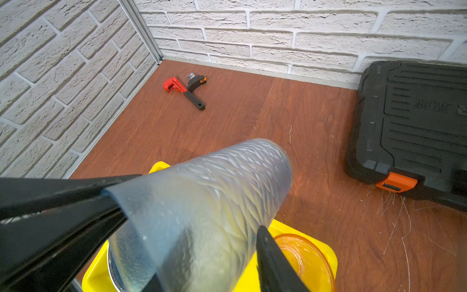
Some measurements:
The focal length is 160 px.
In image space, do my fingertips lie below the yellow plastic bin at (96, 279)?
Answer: No.
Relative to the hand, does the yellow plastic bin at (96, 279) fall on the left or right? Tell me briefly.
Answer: Should be left.
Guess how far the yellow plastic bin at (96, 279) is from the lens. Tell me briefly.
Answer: Roughly 11.7 in from the viewpoint.
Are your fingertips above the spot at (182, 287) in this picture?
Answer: Yes.
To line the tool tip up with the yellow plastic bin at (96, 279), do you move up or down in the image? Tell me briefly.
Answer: It's down.
